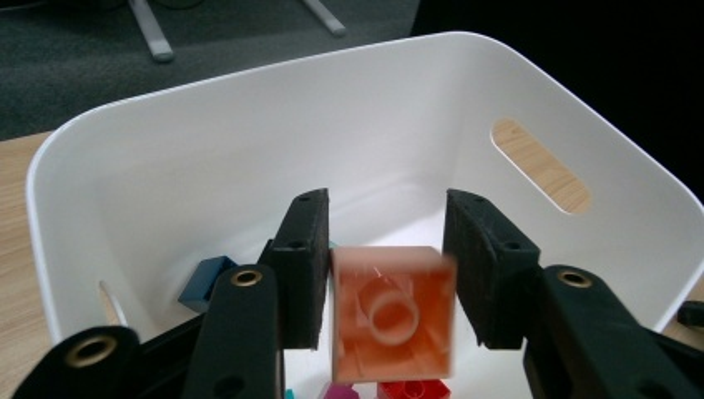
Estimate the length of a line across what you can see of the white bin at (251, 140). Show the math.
Actual size ≈ 27.7 cm
Edges: (28, 192), (672, 178)
Size in the image = sqrt((672 - 28)^2 + (192 - 178)^2) = 644 px
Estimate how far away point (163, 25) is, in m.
1.447
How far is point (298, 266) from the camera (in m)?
0.075
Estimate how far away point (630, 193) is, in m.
0.201
